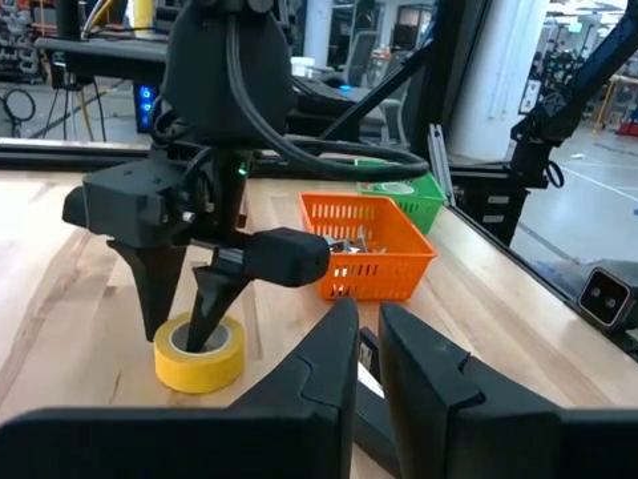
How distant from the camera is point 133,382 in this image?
11.49 inches

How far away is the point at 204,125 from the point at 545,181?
2.581 feet

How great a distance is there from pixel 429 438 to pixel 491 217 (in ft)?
2.761

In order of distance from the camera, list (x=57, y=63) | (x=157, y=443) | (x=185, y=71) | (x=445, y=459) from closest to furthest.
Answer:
(x=157, y=443), (x=445, y=459), (x=185, y=71), (x=57, y=63)

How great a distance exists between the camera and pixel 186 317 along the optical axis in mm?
312

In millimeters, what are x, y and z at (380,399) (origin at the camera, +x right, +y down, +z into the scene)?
(38, 98, 261)

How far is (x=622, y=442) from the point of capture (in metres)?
0.035

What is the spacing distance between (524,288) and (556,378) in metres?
0.156

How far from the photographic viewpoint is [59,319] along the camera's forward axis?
339 millimetres

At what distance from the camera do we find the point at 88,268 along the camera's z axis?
408 millimetres

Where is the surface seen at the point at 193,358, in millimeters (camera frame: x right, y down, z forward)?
(-83, 79, 285)

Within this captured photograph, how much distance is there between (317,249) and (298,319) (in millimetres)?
141

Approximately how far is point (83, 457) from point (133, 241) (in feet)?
0.710

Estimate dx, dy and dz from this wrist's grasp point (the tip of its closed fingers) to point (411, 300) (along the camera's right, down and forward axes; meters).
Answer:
(0.078, 0.040, 0.313)

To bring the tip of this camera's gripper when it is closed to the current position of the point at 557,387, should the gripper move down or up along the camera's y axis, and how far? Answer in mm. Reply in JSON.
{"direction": "down", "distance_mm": 93}

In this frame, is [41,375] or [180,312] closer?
[41,375]

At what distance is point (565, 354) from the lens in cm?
35.8

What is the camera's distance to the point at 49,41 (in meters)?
0.901

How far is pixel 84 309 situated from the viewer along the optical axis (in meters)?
0.355

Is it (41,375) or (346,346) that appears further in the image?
(41,375)

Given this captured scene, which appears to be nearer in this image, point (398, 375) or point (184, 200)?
point (398, 375)

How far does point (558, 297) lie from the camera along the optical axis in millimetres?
455

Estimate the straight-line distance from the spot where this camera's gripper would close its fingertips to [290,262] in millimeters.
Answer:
135

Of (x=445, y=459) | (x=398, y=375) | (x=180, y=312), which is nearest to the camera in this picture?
(x=445, y=459)

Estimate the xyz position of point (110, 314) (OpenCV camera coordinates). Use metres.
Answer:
(-0.169, 0.061, 0.352)

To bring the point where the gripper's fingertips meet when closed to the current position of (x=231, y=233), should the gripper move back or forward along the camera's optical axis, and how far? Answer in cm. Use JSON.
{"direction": "forward", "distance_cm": 16.1}

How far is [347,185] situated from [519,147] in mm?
349
